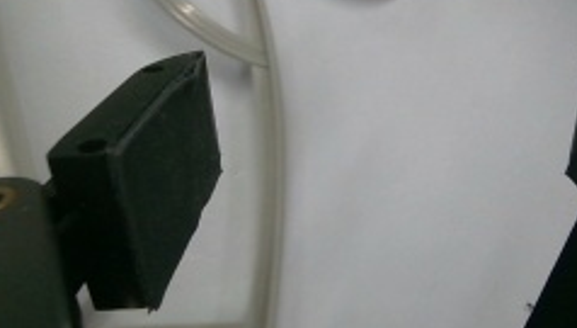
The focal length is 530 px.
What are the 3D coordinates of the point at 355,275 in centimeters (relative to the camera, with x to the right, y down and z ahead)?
(2.5, 4.1, 19.6)

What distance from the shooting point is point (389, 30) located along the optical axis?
0.767 feet

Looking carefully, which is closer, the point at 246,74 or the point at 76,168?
the point at 76,168

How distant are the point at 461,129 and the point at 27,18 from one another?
179 millimetres

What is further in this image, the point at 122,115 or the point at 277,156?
the point at 277,156

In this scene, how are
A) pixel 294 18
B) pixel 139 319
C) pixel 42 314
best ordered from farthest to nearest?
1. pixel 294 18
2. pixel 139 319
3. pixel 42 314

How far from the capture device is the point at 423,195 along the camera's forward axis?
0.689 feet

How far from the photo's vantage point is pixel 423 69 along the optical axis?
230 millimetres

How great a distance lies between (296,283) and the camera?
193mm

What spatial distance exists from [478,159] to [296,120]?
8.0cm

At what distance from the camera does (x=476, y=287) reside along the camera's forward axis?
200 mm

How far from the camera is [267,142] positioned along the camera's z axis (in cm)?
20.9

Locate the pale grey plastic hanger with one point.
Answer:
(265, 91)

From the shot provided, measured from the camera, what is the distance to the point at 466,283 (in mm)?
200

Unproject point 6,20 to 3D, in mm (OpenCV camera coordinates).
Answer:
(-105, -54, 211)

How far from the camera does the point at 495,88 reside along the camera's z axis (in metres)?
0.232

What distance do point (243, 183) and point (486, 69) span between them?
12.4 cm

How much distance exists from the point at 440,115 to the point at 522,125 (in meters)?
0.041
